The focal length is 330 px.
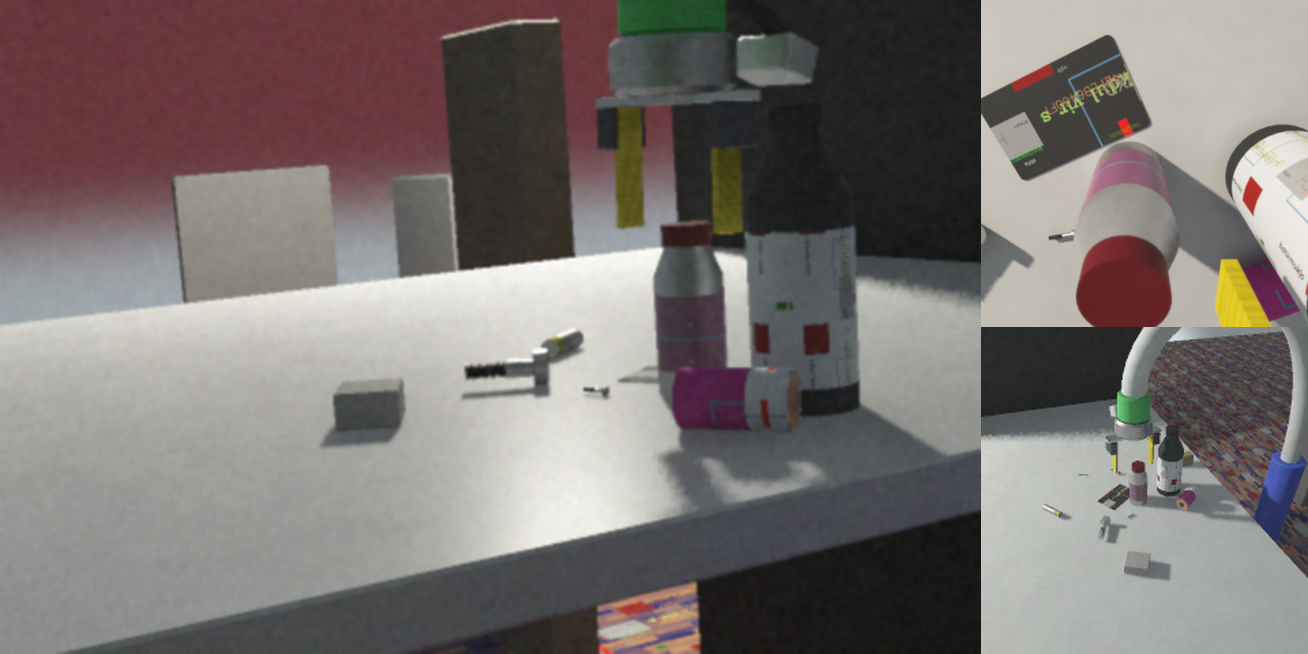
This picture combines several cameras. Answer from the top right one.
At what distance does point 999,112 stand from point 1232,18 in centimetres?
13.5

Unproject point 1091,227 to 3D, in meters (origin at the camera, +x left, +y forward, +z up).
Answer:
(0.019, 0.118, -0.023)

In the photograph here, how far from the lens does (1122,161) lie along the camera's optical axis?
6.19 inches

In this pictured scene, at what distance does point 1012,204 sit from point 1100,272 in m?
0.127

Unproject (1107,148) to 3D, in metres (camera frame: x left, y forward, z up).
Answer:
(0.022, 0.192, 0.009)

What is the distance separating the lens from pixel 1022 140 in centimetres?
18.8

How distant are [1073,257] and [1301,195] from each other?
0.150m

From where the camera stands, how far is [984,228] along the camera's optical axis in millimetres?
208

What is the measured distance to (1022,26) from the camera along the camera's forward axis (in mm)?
167

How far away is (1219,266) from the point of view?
0.729 ft

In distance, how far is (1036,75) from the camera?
17.5cm

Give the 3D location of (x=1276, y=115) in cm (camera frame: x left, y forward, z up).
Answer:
(-7.3, 18.8, 2.7)

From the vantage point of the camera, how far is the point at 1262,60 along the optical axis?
0.177m

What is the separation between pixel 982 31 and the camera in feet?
0.549

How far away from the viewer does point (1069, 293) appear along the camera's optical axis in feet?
0.748
